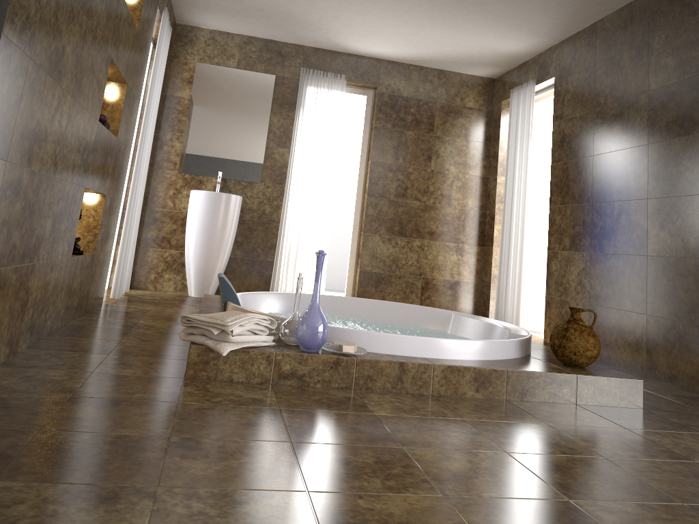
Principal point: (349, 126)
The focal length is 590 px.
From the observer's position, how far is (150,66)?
17.7ft

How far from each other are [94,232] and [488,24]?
3.37m

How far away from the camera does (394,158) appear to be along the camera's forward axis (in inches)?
234

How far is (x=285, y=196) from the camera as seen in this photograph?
221 inches

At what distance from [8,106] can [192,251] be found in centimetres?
335

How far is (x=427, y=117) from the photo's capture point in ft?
20.0

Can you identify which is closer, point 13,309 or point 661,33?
point 13,309

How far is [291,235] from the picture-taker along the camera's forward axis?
18.2 ft

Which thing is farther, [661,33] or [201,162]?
[201,162]

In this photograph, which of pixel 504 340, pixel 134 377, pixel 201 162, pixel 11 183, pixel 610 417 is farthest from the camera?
pixel 201 162

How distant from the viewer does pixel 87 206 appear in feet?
11.8

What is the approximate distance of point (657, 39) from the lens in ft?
12.8

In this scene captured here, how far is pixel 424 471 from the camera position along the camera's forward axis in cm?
157

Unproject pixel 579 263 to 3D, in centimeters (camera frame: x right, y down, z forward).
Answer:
(171, 102, 438)

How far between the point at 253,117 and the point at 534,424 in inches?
160

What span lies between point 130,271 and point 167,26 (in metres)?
2.00

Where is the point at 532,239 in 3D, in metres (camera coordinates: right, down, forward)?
(1.78, 1.10, 5.74)

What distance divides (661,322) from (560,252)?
117 cm

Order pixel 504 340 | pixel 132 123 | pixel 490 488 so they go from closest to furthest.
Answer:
pixel 490 488
pixel 504 340
pixel 132 123

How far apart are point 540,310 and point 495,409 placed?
352cm

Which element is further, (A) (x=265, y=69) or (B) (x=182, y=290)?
(A) (x=265, y=69)

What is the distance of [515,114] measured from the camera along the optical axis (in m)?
5.65

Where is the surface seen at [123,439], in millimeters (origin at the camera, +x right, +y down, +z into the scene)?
(-598, 827, 1559)
